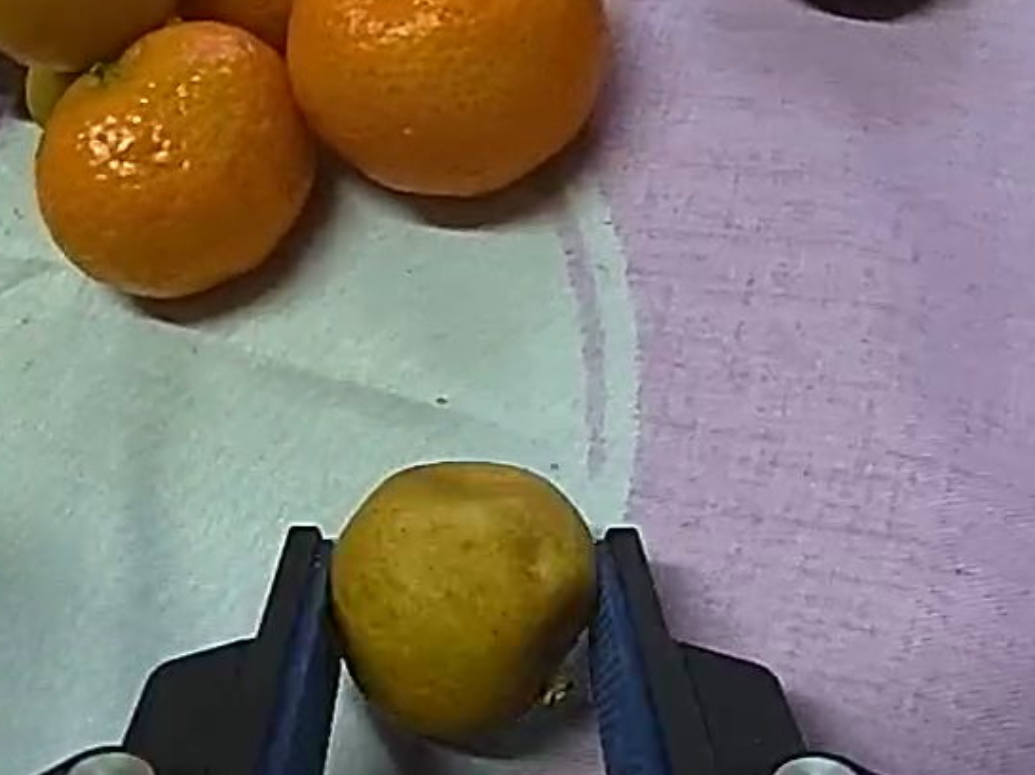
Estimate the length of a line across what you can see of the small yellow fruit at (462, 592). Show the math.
Real span ≈ 2.7 cm
Opposite edges: (462, 462), (462, 737)
Apparent span = 737 - 462 = 275 px
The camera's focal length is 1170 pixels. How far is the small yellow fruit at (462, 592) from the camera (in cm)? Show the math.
Depth = focal length × real span / apparent span = 1170 × 2.7 / 275 = 11.5 cm
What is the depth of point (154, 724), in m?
0.084
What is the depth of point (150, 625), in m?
0.144
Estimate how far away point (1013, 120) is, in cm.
15.4
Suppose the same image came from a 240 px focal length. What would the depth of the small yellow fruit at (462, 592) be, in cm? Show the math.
Depth = focal length × real span / apparent span = 240 × 2.7 / 275 = 2.4 cm
